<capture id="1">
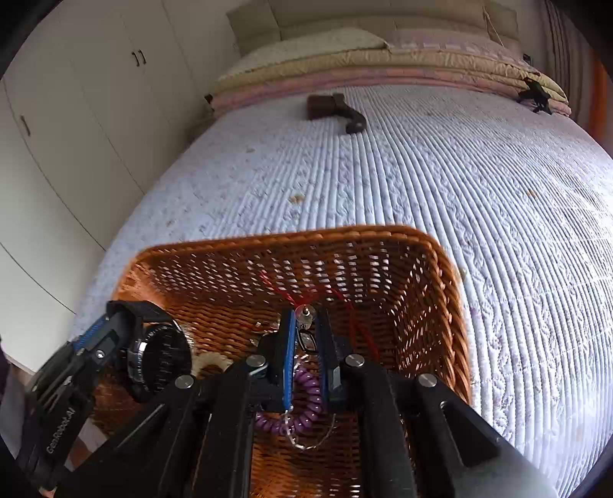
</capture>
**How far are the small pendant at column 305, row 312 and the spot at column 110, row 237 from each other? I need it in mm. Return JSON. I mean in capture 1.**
{"answer_mm": 1236}

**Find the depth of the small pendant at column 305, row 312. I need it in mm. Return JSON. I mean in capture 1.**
{"answer_mm": 120}

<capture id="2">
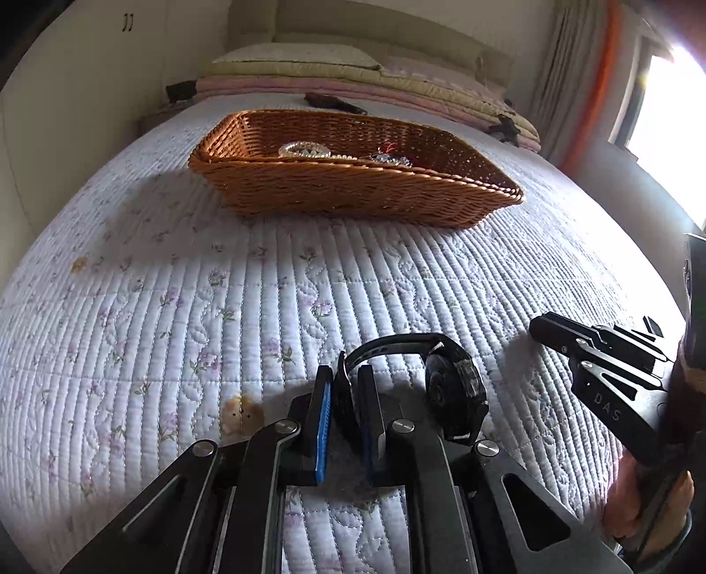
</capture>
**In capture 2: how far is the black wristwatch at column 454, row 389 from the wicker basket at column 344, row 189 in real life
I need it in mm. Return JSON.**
{"answer_mm": 150}

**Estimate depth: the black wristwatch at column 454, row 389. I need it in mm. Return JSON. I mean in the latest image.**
{"answer_mm": 107}

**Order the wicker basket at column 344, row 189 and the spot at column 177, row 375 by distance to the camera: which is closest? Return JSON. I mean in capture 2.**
{"answer": "spot at column 177, row 375"}

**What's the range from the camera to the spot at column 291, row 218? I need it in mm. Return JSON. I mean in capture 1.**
{"answer_mm": 278}

